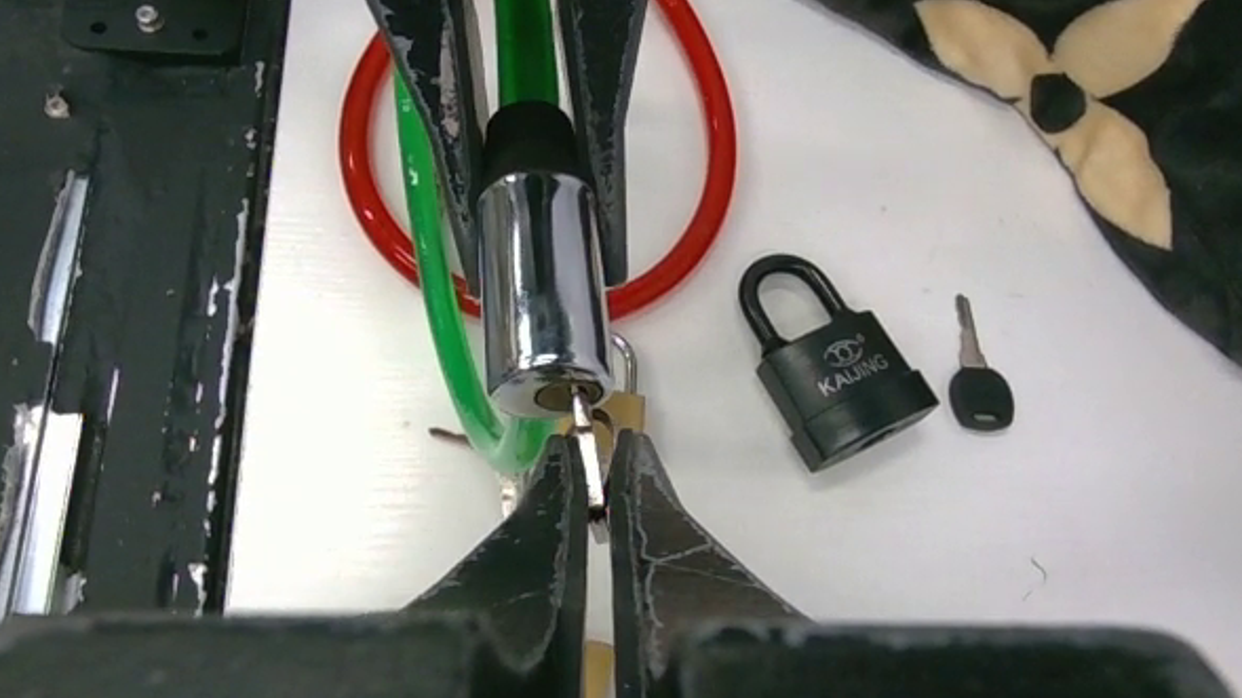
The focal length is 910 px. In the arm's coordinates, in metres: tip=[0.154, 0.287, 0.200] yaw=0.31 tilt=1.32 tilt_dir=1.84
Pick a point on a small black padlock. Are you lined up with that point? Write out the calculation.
Small black padlock: at (844, 386)
Spot straight below the gripper: (520, 616)
Offset right in the image ~ 0.118 m
Offset up in the image ~ 0.084 m
Image right, in the arm's axes = (cos(yaw), sin(yaw)) = (cos(0.31), sin(0.31)) = (0.952, 0.305)
Image up, in the arm's axes = (-sin(yaw), cos(yaw)) = (-0.305, 0.952)
Move = offset right * image right + offset up * image up = 0.118 * (0.952, 0.305) + 0.084 * (-0.305, 0.952) = (0.087, 0.116) m
Goal = tip + move = (0.154, 0.287) + (0.087, 0.116) = (0.241, 0.403) m
Distance to move = sqrt(0.087**2 + 0.116**2) = 0.145 m
Lined up (within 0.02 m)? 0.145 >= 0.02, so no
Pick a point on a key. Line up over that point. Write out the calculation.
Key: at (981, 397)
Spot straight below the gripper: (520, 616)
Offset right in the image ~ 0.188 m
Offset up in the image ~ 0.092 m
Image right, in the arm's axes = (cos(yaw), sin(yaw)) = (cos(0.31), sin(0.31)) = (0.952, 0.305)
Image up, in the arm's axes = (-sin(yaw), cos(yaw)) = (-0.305, 0.952)
Move = offset right * image right + offset up * image up = 0.188 * (0.952, 0.305) + 0.092 * (-0.305, 0.952) = (0.151, 0.145) m
Goal = tip + move = (0.154, 0.287) + (0.151, 0.145) = (0.305, 0.432) m
Distance to move = sqrt(0.151**2 + 0.145**2) = 0.209 m
Lined up before moving (within 0.02 m)? 0.209 >= 0.02, so no
